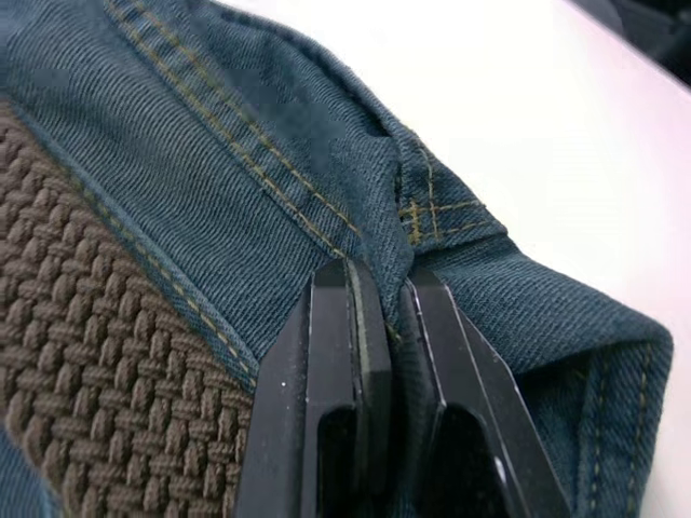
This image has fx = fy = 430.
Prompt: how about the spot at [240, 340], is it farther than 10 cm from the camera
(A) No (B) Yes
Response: A

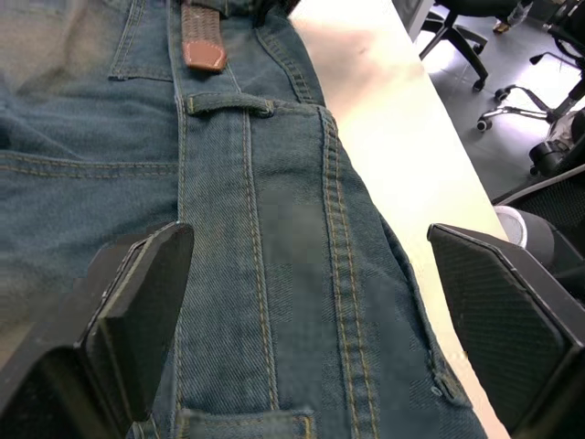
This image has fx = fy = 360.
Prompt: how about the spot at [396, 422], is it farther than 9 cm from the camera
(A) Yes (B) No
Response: A

